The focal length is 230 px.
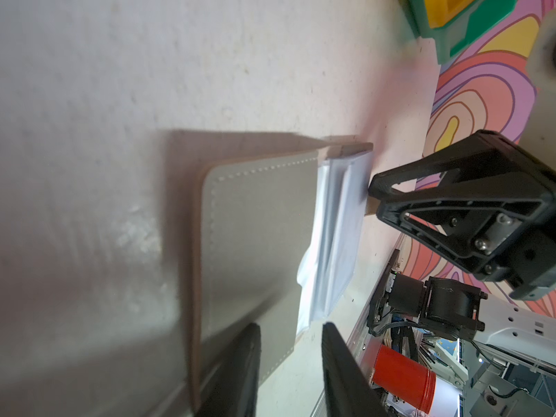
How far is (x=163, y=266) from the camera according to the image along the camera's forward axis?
2.48 inches

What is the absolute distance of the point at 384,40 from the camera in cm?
16.2

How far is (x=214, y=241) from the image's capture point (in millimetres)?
69

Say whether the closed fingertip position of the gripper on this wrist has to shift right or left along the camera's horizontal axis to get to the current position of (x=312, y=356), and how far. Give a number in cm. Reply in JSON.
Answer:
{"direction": "right", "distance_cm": 2.4}

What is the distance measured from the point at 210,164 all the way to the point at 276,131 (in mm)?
29

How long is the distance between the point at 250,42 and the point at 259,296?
0.260 feet

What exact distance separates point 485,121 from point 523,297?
580mm

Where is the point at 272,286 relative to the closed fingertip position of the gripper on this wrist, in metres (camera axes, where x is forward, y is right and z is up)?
(0.003, -0.006, 0.019)

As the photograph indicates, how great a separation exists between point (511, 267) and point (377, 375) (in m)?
0.727

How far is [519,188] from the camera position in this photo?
0.119 metres

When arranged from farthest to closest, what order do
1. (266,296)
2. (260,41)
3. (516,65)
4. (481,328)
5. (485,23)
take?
(516,65)
(481,328)
(485,23)
(266,296)
(260,41)

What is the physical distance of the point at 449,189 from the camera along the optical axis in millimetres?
132

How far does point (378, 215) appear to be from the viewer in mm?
150

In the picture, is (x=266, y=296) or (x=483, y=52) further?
(x=483, y=52)

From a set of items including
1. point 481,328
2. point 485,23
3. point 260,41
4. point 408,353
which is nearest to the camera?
point 260,41

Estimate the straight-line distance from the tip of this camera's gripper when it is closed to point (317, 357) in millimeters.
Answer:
129

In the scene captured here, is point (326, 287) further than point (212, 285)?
Yes

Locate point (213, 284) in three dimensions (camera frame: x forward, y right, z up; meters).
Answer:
(0.072, -0.019, -0.021)

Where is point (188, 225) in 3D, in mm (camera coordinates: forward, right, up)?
(65, -24, -4)

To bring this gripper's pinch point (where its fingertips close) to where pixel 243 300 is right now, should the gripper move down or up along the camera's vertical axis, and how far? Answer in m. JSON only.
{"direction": "up", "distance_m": 0.019}

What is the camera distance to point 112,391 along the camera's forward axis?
0.196 feet

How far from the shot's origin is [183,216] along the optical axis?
0.208ft

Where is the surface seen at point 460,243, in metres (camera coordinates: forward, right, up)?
(0.152, 0.125, -0.022)

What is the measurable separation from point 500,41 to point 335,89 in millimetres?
671

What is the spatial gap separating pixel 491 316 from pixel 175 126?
473 mm

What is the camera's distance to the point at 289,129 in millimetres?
87

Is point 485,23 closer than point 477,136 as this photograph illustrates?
No
